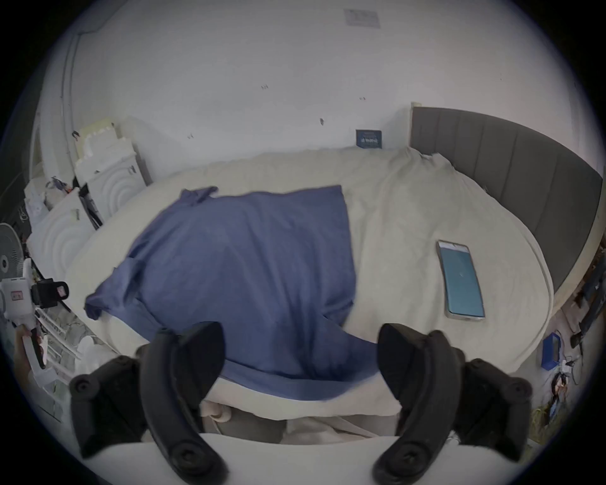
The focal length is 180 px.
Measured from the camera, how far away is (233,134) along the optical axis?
3.434 ft

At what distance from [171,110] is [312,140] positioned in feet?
3.793

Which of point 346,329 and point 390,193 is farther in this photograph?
point 390,193

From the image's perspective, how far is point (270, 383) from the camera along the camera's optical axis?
0.522ft

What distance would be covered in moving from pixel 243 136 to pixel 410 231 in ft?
3.921

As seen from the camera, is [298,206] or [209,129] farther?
[209,129]

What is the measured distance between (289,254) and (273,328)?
0.133m

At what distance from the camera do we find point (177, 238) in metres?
0.383

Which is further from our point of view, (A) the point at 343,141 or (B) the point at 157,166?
(B) the point at 157,166

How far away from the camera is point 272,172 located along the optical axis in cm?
67.7

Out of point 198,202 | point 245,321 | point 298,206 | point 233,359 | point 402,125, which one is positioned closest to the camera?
point 233,359

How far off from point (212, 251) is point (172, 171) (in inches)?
57.06

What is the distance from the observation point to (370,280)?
0.256 meters

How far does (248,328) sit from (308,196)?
1.150ft

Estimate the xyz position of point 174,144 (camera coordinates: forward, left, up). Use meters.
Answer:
(1.066, 1.048, 0.799)

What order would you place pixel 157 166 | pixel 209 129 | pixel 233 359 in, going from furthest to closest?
pixel 157 166
pixel 209 129
pixel 233 359

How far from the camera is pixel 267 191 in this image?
521 millimetres

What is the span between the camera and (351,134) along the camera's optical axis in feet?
3.345

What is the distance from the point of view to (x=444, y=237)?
29.7cm

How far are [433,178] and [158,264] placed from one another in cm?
84.4

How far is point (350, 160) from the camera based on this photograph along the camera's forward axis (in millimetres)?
720

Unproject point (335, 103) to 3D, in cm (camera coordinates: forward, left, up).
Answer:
(89.5, -20.2, 87.9)

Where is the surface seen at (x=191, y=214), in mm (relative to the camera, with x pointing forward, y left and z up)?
(460, 330, 83)
